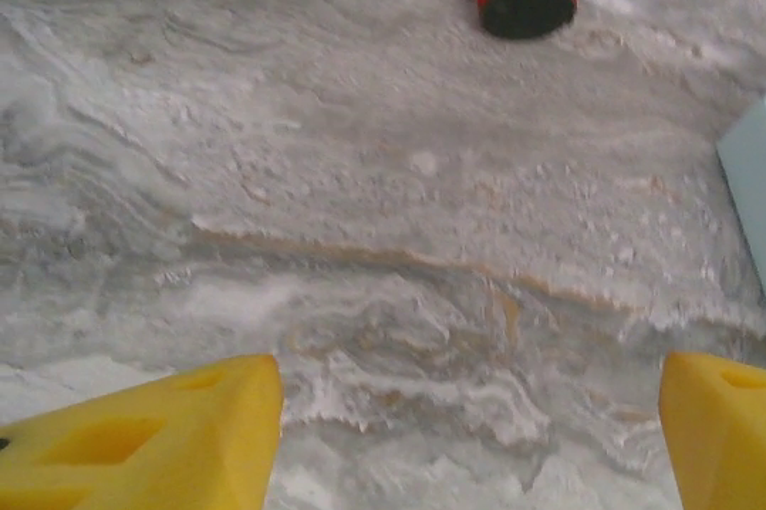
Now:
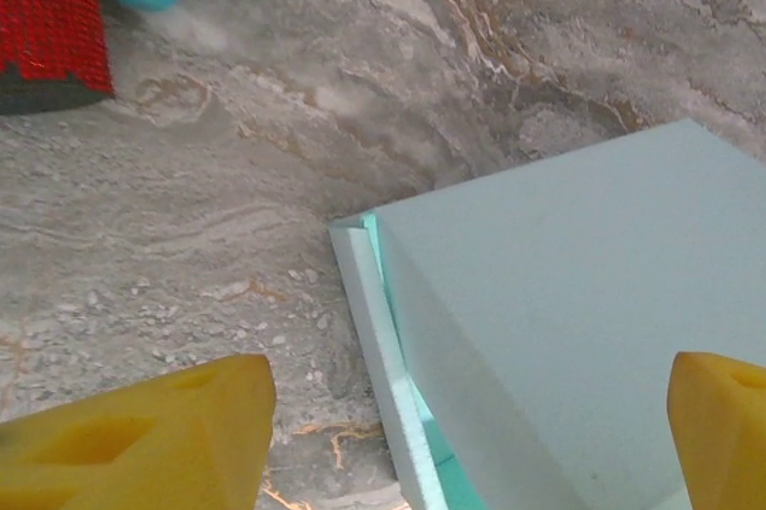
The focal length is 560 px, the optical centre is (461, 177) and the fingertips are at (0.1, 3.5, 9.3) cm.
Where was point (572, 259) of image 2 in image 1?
out of view
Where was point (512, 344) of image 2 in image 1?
out of view
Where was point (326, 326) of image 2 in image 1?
[716, 230]
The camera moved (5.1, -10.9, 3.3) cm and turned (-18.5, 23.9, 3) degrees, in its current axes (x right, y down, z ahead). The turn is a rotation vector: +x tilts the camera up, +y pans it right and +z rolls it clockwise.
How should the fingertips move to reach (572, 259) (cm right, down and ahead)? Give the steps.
Match in image 1: out of view, so can't triangulate
Depth by eye ≈ 15.8 cm
Right of the camera = (x − centre x) × depth / focal length = (572 − 461) × 15.8 / 560 = 3.1 cm
Down from the camera = (y − centre y) × depth / focal length = (259 − 177) × 15.8 / 560 = 2.3 cm
Offset = (right, down, depth) − fingertips = (3.1, 2.3, 15.8) − (0.1, 3.5, 9.3) = (3.0, -1.2, 6.5) cm
Would closing now pinch that exact spot? no
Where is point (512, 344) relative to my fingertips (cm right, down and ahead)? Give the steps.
Match in image 1: out of view, so can't triangulate
Depth by eye ≈ 13.3 cm
Right of the camera = (x − centre x) × depth / focal length = (512 − 461) × 13.3 / 560 = 1.2 cm
Down from the camera = (y − centre y) × depth / focal length = (344 − 177) × 13.3 / 560 = 4.0 cm
Offset = (right, down, depth) − fingertips = (1.2, 4.0, 13.3) − (0.1, 3.5, 9.3) = (1.1, 0.5, 4.0) cm
Would closing now pinch that exact spot? no
